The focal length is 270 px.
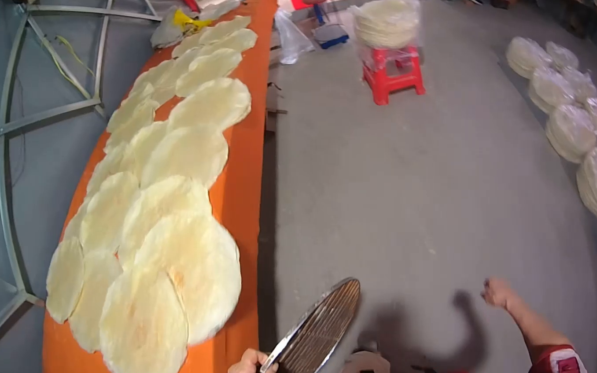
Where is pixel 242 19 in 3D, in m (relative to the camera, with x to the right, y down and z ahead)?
(-0.356, -1.044, 1.448)

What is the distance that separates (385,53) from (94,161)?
1.762m

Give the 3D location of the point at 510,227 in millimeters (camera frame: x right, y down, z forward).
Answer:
(1036, 217, 1019)

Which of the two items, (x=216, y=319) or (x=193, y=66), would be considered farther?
(x=193, y=66)

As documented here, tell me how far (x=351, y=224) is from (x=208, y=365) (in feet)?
3.103

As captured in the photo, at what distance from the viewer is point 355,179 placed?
1.417 meters

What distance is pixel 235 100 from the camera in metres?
0.963

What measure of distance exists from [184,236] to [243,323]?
28.6 cm

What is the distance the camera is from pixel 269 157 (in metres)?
1.776

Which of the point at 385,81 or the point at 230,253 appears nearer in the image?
the point at 230,253

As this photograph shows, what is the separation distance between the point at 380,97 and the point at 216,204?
1.386m

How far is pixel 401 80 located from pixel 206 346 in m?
1.754

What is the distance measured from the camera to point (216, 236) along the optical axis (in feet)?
2.187

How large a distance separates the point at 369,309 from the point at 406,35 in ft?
4.694

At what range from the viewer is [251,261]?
0.816 m

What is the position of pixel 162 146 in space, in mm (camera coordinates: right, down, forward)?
(-513, -144, 924)

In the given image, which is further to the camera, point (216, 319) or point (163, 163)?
point (163, 163)

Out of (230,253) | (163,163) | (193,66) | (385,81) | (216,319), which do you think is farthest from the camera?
(385,81)

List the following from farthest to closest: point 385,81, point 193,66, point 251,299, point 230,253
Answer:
1. point 385,81
2. point 193,66
3. point 251,299
4. point 230,253

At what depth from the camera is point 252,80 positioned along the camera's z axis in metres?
1.068

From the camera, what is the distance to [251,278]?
0.789 m

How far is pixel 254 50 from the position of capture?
46.83 inches

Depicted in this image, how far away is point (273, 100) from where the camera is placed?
2.097m
